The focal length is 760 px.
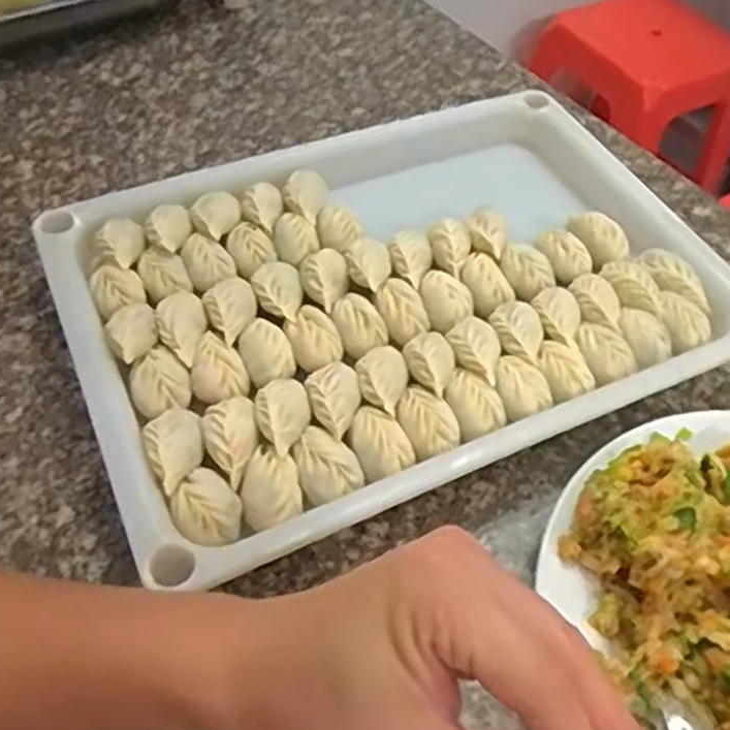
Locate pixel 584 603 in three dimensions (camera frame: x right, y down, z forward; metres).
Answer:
(0.104, 0.112, 0.364)

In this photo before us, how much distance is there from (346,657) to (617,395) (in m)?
0.224

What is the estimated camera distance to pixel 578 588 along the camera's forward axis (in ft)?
1.200

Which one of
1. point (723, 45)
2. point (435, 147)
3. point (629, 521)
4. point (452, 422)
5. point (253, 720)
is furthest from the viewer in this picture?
point (723, 45)

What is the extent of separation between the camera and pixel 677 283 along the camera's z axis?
1.514 feet

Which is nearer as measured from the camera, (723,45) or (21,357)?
(21,357)

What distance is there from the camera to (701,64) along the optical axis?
119.5cm

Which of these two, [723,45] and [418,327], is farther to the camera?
[723,45]

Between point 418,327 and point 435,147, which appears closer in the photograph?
point 418,327

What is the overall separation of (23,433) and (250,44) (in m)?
0.424

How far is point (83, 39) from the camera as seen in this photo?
0.673 m

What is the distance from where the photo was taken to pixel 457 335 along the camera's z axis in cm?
42.7

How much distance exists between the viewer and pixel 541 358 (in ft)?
1.380

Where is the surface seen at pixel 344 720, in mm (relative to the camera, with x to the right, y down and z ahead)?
(-6, 114, 251)

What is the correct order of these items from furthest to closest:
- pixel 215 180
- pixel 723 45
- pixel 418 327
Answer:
pixel 723 45
pixel 215 180
pixel 418 327

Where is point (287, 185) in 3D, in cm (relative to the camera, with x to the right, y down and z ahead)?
(-5.0, -11.9, 49.2)

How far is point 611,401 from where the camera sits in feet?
1.329

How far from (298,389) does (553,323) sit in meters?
0.152

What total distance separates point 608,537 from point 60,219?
1.192 ft

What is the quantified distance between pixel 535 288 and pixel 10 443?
31.5cm

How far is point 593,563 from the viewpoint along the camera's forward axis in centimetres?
36.5

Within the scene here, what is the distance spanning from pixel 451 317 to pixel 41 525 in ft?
0.808

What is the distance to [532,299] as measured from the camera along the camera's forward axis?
0.460 m
